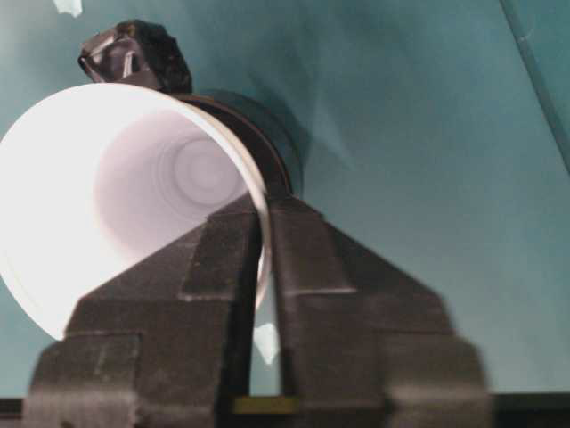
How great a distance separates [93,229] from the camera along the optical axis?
0.605ft

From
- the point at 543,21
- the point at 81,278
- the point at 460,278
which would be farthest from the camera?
the point at 460,278

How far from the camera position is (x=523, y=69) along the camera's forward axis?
0.764ft

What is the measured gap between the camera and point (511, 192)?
24.6 cm

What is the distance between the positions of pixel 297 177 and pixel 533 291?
0.12 m

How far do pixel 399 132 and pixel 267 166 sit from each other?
0.261 feet

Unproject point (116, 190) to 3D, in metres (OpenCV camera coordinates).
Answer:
(-0.054, -0.010, 0.189)

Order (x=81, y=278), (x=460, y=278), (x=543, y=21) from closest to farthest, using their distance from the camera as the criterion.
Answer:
1. (x=81, y=278)
2. (x=543, y=21)
3. (x=460, y=278)

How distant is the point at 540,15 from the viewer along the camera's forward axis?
0.745ft

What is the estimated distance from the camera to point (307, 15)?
23.6cm

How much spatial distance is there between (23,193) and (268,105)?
112 mm

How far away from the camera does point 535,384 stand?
0.881ft

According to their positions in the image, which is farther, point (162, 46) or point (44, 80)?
point (44, 80)

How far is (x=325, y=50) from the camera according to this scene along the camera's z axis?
0.24 metres

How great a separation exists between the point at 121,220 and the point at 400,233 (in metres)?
0.12

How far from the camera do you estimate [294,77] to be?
0.24 m

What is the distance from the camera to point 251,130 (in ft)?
0.61

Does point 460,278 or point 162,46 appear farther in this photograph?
point 460,278

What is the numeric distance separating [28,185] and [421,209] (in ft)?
0.52

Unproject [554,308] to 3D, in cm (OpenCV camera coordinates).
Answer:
(12.2, 3.8, 25.8)

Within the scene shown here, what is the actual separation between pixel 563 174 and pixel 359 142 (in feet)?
0.28

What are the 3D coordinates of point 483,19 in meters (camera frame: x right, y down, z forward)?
(0.080, -0.081, 0.229)

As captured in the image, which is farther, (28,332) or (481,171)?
(28,332)
